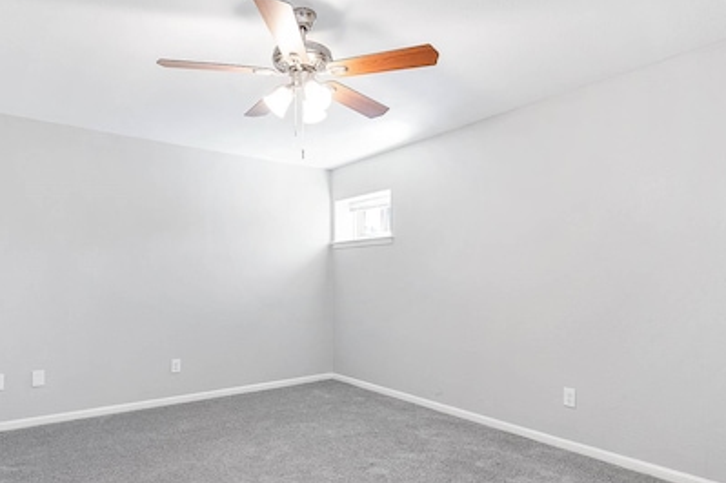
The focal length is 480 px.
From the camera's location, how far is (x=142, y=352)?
3886 mm

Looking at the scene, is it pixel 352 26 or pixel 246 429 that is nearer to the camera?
pixel 352 26

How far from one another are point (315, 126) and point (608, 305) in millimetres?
2375

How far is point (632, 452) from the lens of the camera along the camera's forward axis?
107 inches

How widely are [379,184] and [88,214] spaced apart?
8.16ft

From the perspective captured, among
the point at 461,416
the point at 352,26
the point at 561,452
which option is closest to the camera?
the point at 352,26

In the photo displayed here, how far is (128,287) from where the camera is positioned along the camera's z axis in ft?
12.7

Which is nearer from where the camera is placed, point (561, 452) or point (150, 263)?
point (561, 452)

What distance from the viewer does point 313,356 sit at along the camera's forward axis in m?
4.88

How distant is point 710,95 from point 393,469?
8.40 feet

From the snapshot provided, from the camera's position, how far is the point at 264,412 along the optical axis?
3.72 metres

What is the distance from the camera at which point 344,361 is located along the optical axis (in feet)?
15.9

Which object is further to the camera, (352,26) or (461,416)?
(461,416)

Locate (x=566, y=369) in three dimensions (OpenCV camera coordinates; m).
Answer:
(1.29, 0.82, 3.05)

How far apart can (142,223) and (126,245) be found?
23 cm

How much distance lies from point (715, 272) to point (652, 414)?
0.83m

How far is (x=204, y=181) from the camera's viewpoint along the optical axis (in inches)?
171

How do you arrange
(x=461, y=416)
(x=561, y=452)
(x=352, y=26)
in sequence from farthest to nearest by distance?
(x=461, y=416)
(x=561, y=452)
(x=352, y=26)

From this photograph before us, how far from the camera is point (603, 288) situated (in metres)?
2.92

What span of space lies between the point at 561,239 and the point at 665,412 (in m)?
1.14

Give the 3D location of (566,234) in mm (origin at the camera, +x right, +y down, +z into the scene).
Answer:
(1290, -33, 3125)

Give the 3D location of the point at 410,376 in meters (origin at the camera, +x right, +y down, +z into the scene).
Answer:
(0.41, 1.19, 4.13)

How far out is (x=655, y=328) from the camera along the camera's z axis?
2.68 m
